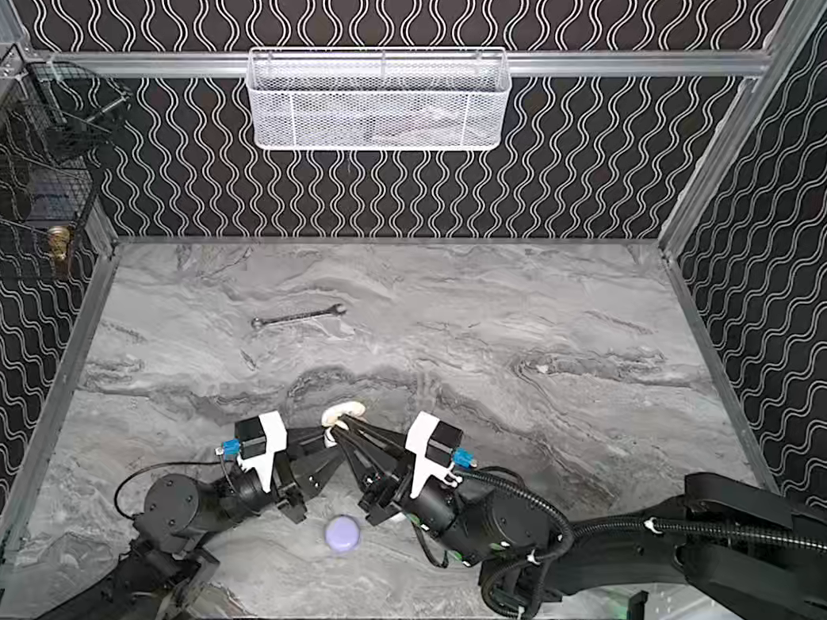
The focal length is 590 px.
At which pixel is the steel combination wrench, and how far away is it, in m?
(333, 307), 1.118 m
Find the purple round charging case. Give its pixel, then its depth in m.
(342, 534), 0.845 m
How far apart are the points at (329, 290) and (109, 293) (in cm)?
42.8
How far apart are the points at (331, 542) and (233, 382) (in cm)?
32.7
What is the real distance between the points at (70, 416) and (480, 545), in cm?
73.1
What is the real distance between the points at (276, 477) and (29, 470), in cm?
57.0
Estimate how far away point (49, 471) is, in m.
0.920
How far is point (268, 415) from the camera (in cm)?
60.4
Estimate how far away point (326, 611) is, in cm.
80.1
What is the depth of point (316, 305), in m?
1.125
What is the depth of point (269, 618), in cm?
79.4
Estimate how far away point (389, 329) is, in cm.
110.5
